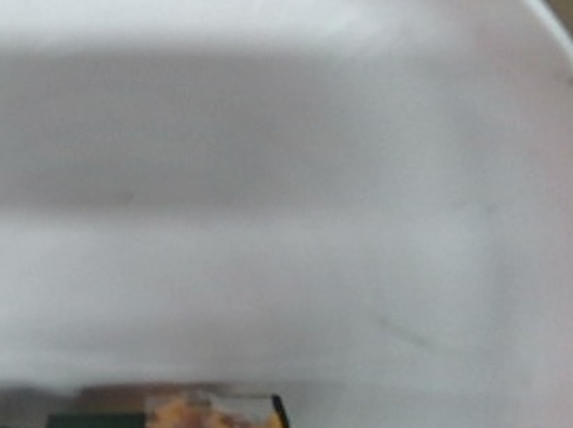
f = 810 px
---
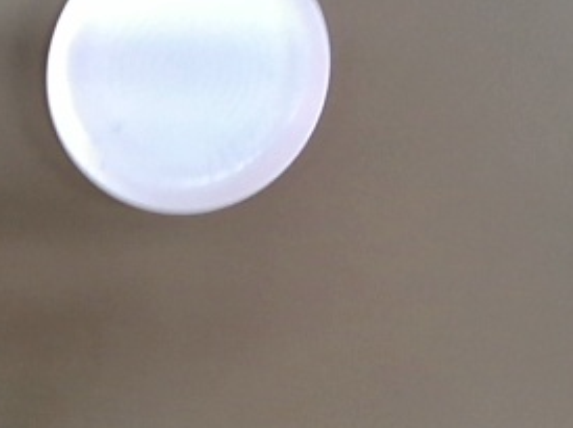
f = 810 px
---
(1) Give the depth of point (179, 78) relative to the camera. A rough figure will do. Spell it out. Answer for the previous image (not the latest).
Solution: Fourteen centimetres
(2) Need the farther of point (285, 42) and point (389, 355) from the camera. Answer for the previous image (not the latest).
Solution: Point (389, 355)
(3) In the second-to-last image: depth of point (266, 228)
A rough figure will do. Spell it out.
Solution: Fifteen centimetres
